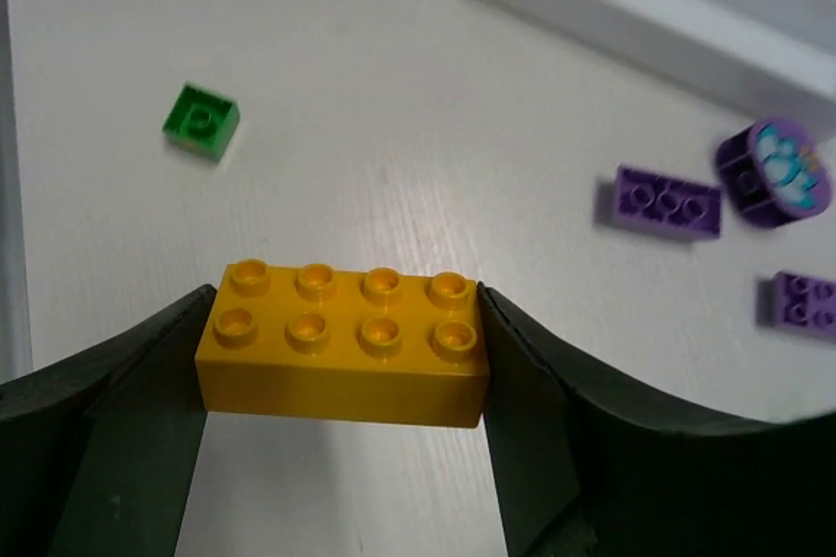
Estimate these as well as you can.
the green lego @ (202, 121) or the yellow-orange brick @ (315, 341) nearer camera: the yellow-orange brick
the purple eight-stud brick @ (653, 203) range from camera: 32.9 cm
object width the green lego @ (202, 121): 3.6 cm
